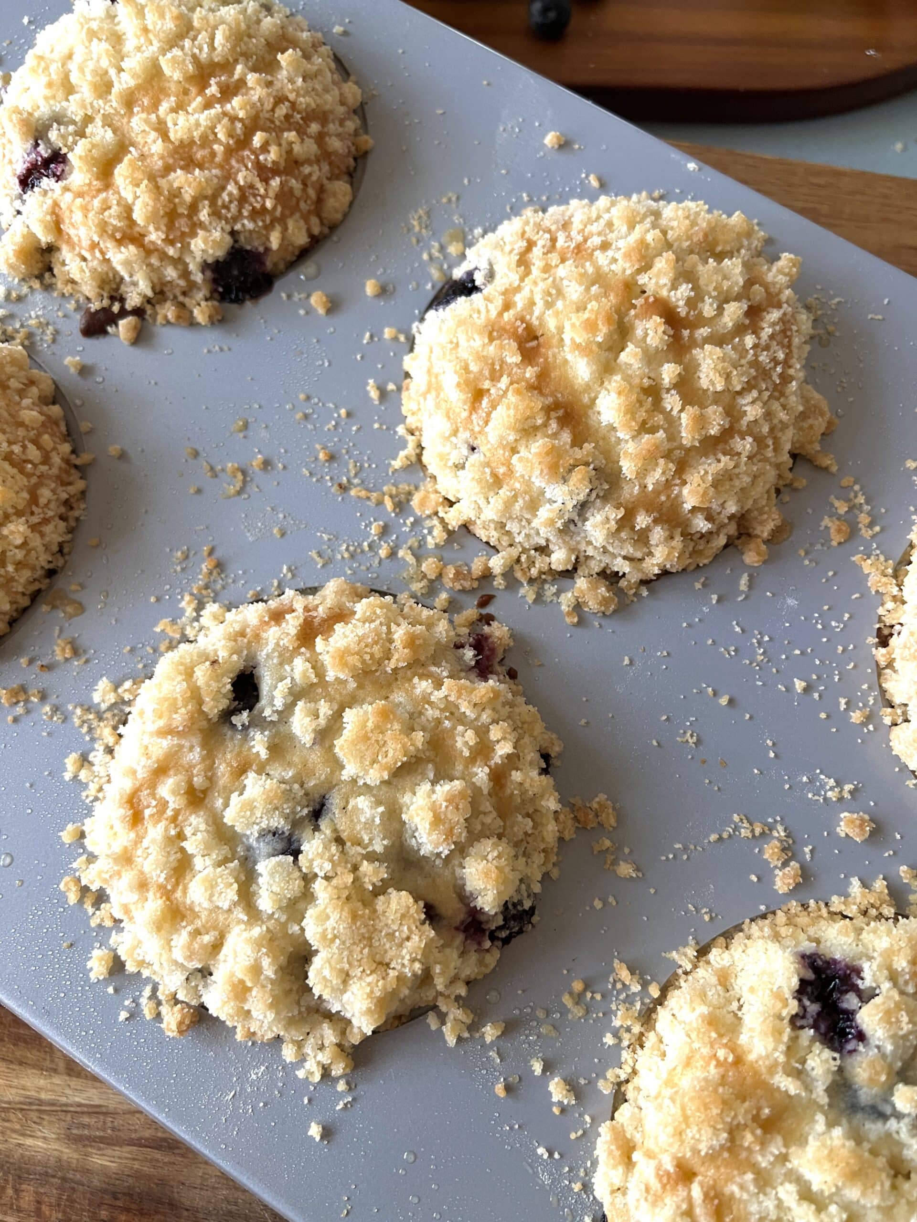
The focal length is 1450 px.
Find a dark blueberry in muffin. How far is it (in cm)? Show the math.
Position in the image: (830, 1001)
Edge pixels: (817, 951), (844, 1052)
Apparent size = sqrt((844 - 817)^2 + (1052 - 951)^2) = 105 px
Actual size: about 1.6 cm
Distance = focal length * actual size / apparent size = 1450 * 1.6 / 105 = 22.1 cm
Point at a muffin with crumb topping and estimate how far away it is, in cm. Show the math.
Position in the image: (613, 390)
Edge pixels: (426, 463), (807, 317)
Apparent size = sqrt((807 - 426)^2 + (463 - 317)^2) = 408 px
Actual size: about 7.0 cm
Distance = focal length * actual size / apparent size = 1450 * 7.0 / 408 = 24.9 cm
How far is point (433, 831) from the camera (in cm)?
22.8
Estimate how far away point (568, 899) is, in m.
0.242
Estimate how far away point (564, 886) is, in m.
0.243
